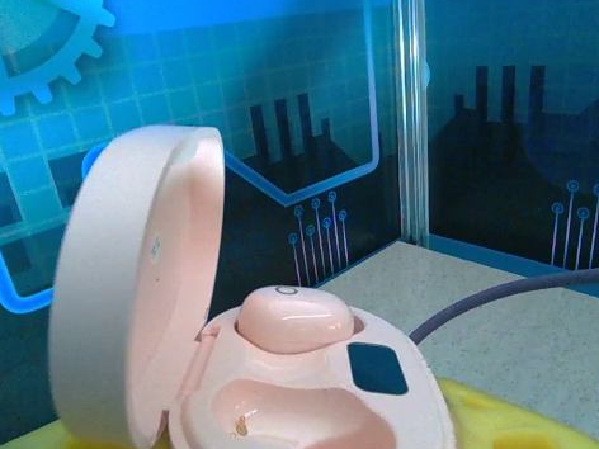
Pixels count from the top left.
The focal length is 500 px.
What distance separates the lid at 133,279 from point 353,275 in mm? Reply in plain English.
Looks like 775 mm.
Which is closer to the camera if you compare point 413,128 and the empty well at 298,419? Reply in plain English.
Going with the empty well at 298,419.
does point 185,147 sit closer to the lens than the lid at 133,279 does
no
